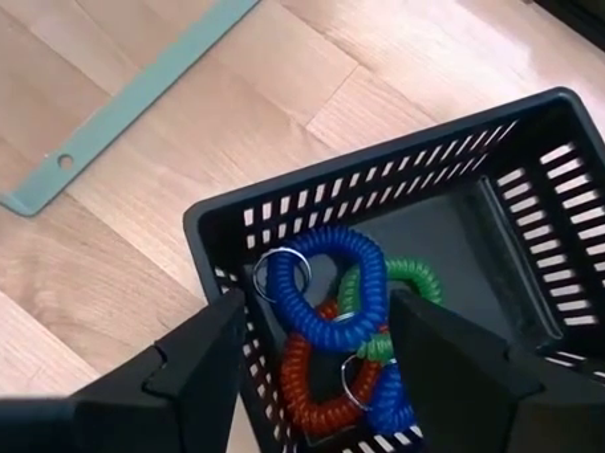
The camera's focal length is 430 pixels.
The distance from the fingertips to the black basket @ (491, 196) is 14 centimeters.
In this camera frame, the fingers aim at the blue coil @ (392, 419) once they move down.
Relative to the gripper, the blue coil @ (392, 419) is on the right.
The gripper's remaining advance to be level with the blue coil @ (392, 419) is 3 centimeters.
